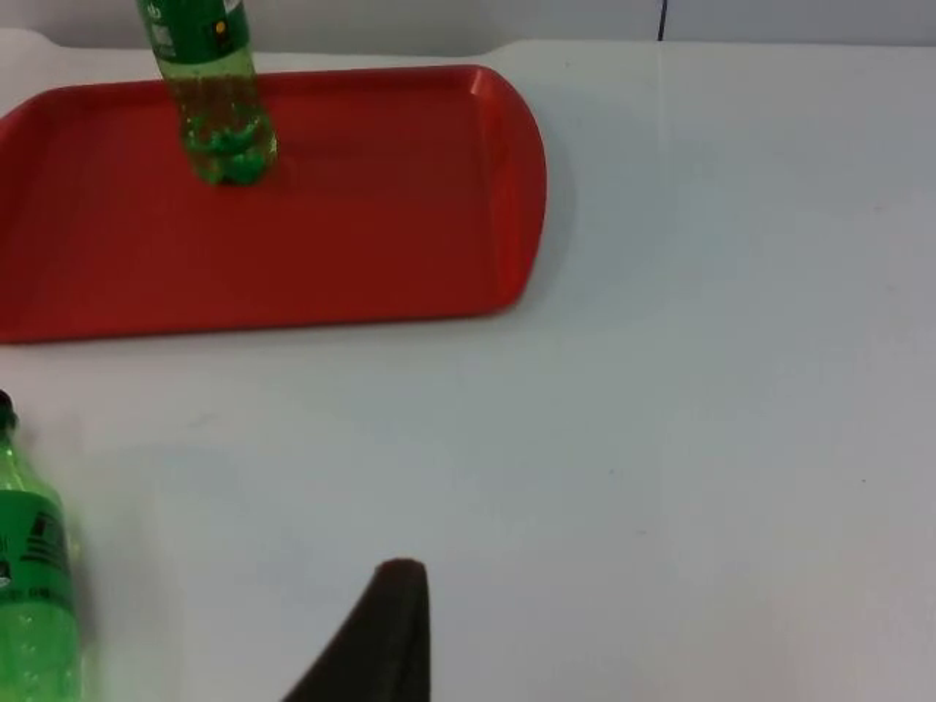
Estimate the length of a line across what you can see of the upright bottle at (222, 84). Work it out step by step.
Actual span ≈ 5.4 cm
Edge pixels: (172, 97), (256, 77)
Span in the image = √((256 - 172)² + (97 - 77)²) = 86 px
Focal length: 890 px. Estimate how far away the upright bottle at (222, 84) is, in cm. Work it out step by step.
Distance = focal length · actual span / span in the image = 890 · 5.4 / 86 = 55.9 cm
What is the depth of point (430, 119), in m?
0.659
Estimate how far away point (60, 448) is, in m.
0.482
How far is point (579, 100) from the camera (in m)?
0.671
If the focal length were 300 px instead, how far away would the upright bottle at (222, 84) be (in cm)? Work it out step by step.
Distance = focal length · actual span / span in the image = 300 · 5.4 / 86 = 18.8 cm
